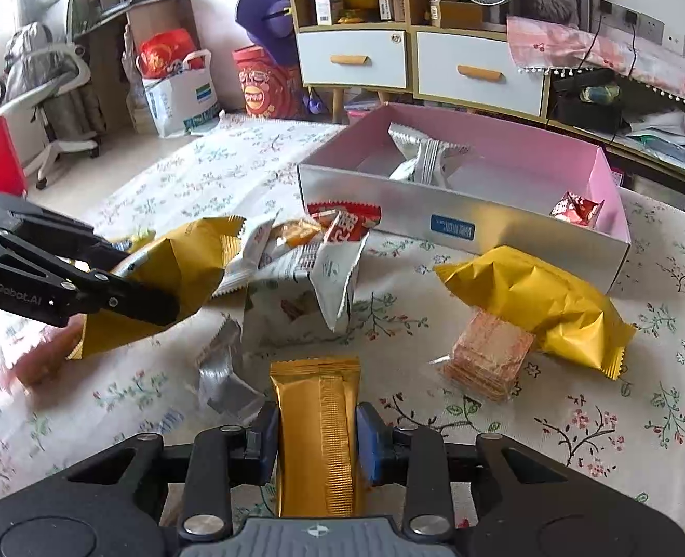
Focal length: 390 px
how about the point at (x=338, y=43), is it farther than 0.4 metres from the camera yes
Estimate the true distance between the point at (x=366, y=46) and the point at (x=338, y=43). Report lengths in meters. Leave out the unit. 0.095
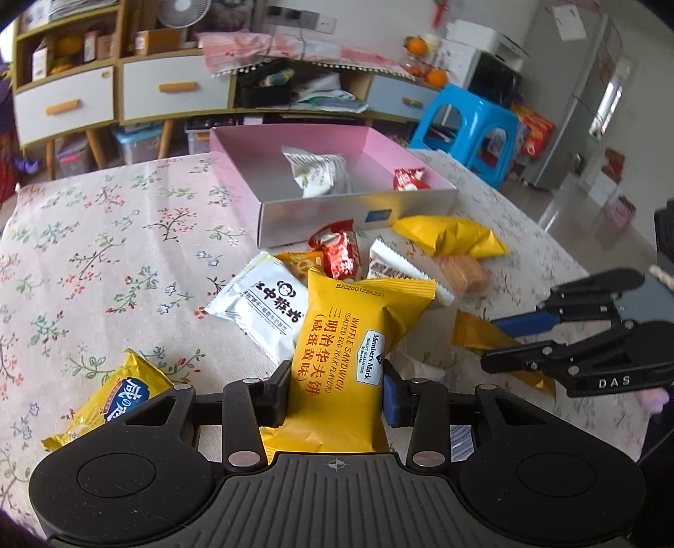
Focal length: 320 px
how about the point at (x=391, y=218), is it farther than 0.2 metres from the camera yes
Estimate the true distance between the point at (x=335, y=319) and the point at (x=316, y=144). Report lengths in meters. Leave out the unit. 0.369
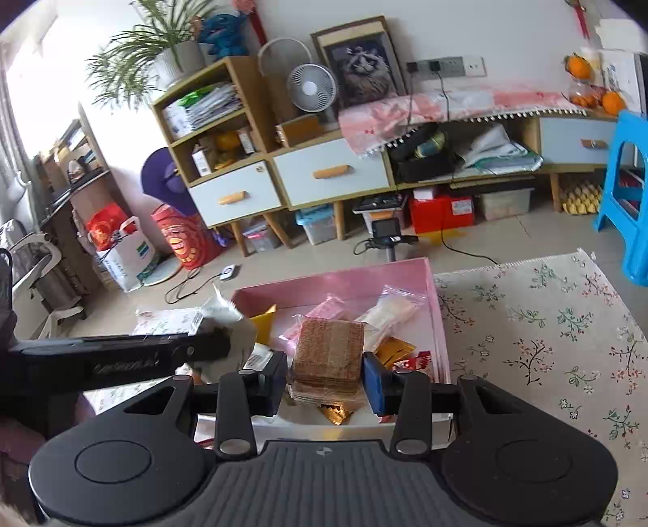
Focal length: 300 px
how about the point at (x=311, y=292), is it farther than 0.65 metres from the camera no
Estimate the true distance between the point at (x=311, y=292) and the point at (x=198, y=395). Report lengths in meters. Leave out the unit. 0.298
